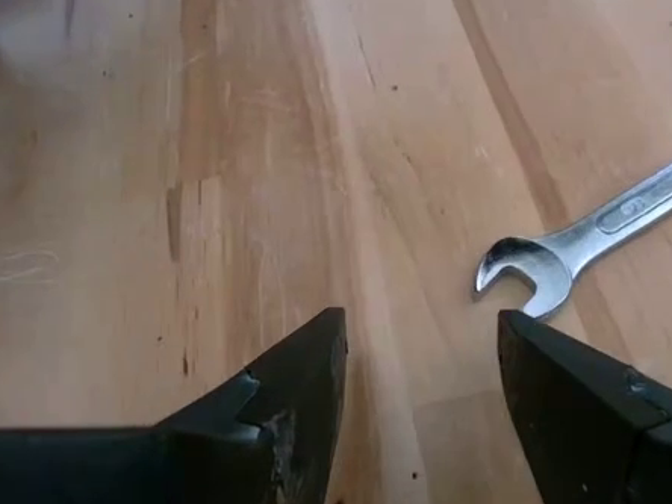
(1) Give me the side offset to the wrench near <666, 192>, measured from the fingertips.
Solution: Centering the tool tip on the wrench near <666, 192> calls for a sideways translation of 6.1 centimeters to the right.
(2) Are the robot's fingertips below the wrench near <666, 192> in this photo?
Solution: Yes.
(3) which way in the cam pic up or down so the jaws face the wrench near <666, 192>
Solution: In this camera frame, the fingers aim at the wrench near <666, 192> once they move up.
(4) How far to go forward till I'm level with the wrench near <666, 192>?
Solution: The wrench near <666, 192> lies ahead of the gripper tips, along the gripper axis, by 2.4 centimeters.
